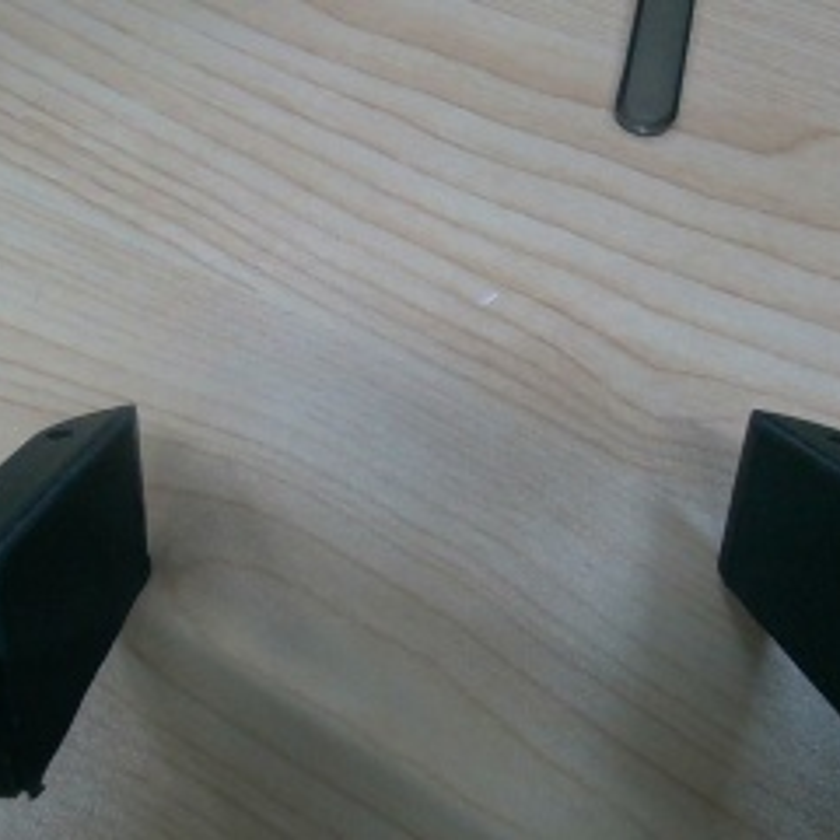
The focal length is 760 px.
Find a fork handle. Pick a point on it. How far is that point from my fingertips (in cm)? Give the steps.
Where the fingertips would meet: at (419, 463), depth ≈ 11.2 cm
Fork handle: at (649, 71), depth ≈ 14.7 cm
Ahead = object depth - fingertip depth = 14.7 - 11.2 = 3.5 cm
Right of the fingertips ≈ 4.7 cm
Down from the fingertips ≈ -7.4 cm
Distance = sqrt(ahead^2 + right^2 + down^2) = sqrt(3.5^2 + 4.7^2 + (-7.4)^2) = 9.4 cm
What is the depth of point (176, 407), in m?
0.116
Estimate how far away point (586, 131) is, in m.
0.142
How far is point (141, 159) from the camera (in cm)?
14.0
